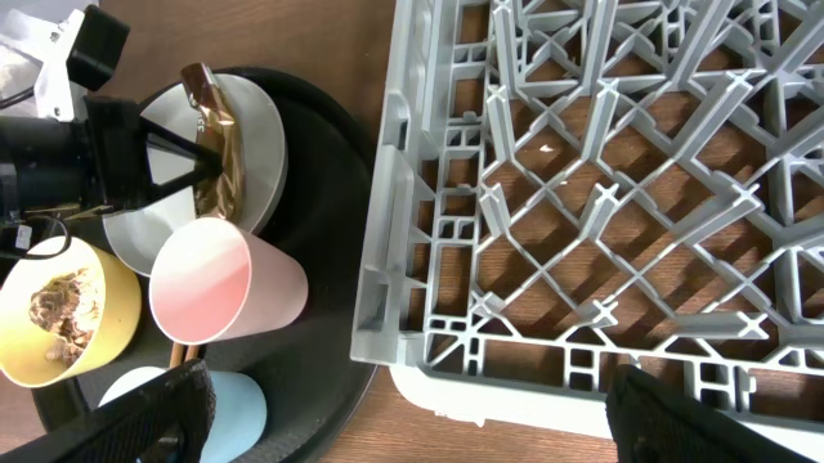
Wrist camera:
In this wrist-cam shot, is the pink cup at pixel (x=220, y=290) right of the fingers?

No.

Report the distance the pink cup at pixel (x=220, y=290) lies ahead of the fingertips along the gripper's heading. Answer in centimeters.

16.6cm.

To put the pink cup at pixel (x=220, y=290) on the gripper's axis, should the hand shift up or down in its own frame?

Down.

